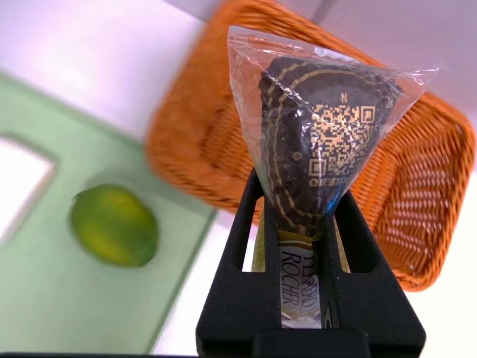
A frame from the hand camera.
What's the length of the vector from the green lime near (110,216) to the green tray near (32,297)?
Around 12.2 centimetres.

